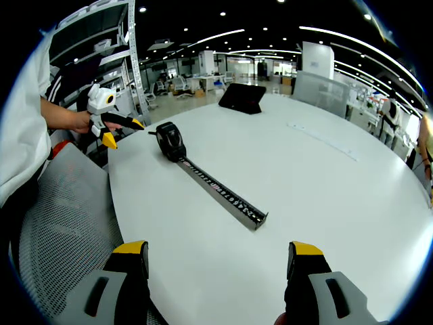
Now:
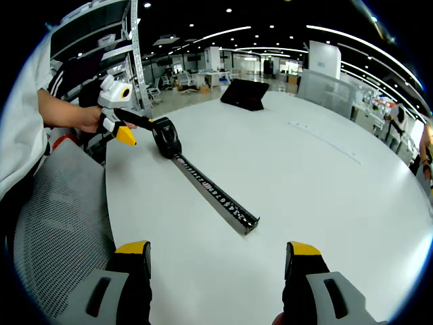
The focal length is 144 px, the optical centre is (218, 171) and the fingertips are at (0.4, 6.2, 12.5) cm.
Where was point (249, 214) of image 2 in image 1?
[257, 211]
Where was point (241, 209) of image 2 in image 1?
[249, 206]
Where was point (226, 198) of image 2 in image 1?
[235, 197]
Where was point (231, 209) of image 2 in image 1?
[240, 207]
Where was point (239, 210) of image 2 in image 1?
[248, 208]
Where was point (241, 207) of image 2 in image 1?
[249, 205]
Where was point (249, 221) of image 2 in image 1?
[258, 217]
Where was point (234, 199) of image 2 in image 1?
[242, 197]
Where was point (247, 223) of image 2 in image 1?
[257, 219]
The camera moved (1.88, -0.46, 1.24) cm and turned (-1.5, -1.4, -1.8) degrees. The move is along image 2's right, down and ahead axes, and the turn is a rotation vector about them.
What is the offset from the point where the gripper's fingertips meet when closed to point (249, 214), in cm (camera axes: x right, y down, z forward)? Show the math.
In image 1: (257, 211)
Lens distortion: too large to triangulate
Estimated depth ≈ 18.8 cm
Right of the camera ≈ 4.3 cm
Down from the camera ≈ 5.9 cm
Offset = (right, down, depth) - fingertips = (4.3, 5.9, 18.8) - (0.4, 6.2, 12.5) = (3.9, -0.3, 6.3) cm
Between the fingers? no
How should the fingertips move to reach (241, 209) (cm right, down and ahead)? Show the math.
In image 1: (249, 206)
Lens distortion: too large to triangulate
Estimated depth ≈ 19.6 cm
Right of the camera = (x - centre x) × depth / focal length = (241 - 218) × 19.6 / 144 = 3.1 cm
Down from the camera = (y - centre y) × depth / focal length = (209 - 171) × 19.6 / 144 = 5.2 cm
Offset = (right, down, depth) - fingertips = (3.1, 5.2, 19.6) - (0.4, 6.2, 12.5) = (2.7, -1.0, 7.1) cm
Between the fingers? no
